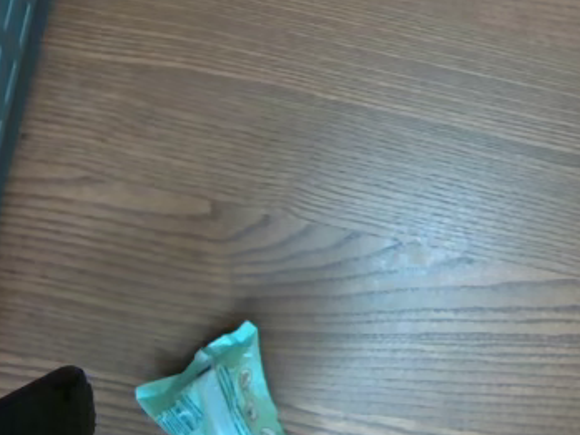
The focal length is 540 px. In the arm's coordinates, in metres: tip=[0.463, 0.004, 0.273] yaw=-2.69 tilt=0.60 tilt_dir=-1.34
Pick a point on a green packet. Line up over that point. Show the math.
Green packet: pixel (210, 405)
Where the gripper would land: (307, 309)
Offset right in the picture ≈ -0.057 m
Offset up in the picture ≈ -0.053 m
Picture right, in the arm's axes = (cos(yaw), sin(yaw)) = (cos(-2.69), sin(-2.69)) = (-0.900, -0.436)
Picture up, in the arm's axes = (-sin(yaw), cos(yaw)) = (0.436, -0.900)
Move = offset right × picture right + offset up × picture up = -0.057 × (-0.900, -0.436) + (-0.053) × (0.436, -0.900) = (0.028, 0.073) m
New position = tip + move = (0.463, 0.004) + (0.028, 0.073) = (0.491, 0.077) m
Length of the move = √(0.028² + 0.073²) = 0.078 m
Lined up before moving (within 0.02 m)? 0.078 ≥ 0.02, so no
